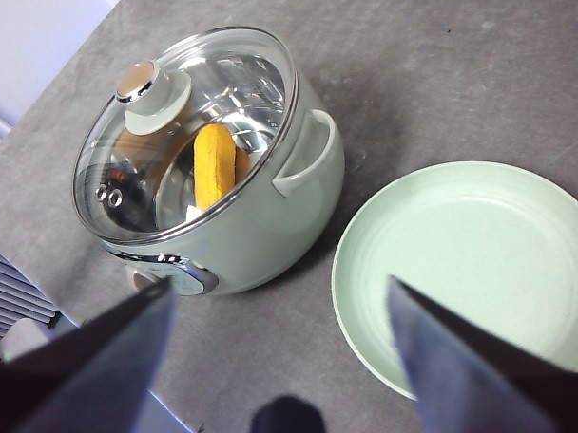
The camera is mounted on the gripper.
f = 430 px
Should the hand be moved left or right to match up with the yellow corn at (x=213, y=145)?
Left
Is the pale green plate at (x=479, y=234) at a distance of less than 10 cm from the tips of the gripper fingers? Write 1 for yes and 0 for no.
0
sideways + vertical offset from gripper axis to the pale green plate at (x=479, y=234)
Right: 16.4 cm, then down: 8.0 cm
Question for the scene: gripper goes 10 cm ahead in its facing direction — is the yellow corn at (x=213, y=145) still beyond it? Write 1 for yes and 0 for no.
1
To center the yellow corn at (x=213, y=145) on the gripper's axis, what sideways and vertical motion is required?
Left: 6.8 cm, then down: 3.0 cm
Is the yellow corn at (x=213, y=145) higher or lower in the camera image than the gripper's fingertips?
Higher
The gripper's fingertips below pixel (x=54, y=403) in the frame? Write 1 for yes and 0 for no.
0
